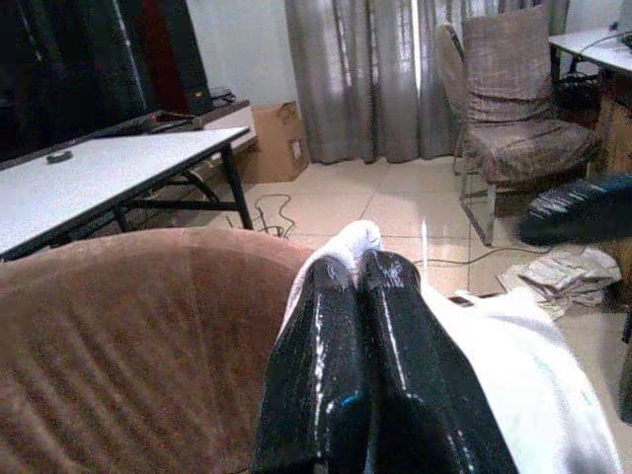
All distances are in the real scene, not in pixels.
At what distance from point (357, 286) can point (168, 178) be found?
879mm

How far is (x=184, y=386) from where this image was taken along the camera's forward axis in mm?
533

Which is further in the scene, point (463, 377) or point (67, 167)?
point (67, 167)

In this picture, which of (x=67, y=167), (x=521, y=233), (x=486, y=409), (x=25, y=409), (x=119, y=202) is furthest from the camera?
(x=67, y=167)

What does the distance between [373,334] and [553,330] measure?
0.376 ft

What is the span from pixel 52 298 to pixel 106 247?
95 mm

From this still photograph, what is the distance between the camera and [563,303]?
4.185 feet

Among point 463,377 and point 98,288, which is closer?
point 463,377

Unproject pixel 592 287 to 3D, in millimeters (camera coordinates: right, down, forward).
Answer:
(859, 156, 1261)

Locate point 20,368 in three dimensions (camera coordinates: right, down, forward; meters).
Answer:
(-0.343, 0.150, 0.463)

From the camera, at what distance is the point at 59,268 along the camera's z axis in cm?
52.8

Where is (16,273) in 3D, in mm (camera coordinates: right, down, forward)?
(-390, 45, 520)

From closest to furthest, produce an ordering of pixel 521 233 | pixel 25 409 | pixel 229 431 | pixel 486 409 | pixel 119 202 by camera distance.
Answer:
pixel 486 409
pixel 521 233
pixel 25 409
pixel 229 431
pixel 119 202

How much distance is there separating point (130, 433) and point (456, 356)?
21.83 inches

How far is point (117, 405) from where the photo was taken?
49.9 centimetres

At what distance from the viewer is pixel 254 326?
53.1 cm

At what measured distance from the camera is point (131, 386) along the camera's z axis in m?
0.509

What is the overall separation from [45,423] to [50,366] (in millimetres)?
61

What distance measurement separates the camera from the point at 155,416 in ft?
1.701

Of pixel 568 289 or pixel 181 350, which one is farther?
pixel 568 289

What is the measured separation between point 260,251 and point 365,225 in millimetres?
472

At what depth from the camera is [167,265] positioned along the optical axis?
553 mm

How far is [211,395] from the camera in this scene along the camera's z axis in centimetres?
54.6
